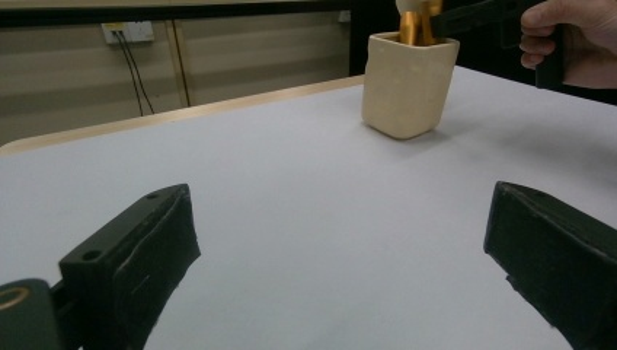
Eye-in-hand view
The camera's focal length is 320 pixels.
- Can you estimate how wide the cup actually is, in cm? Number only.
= 10
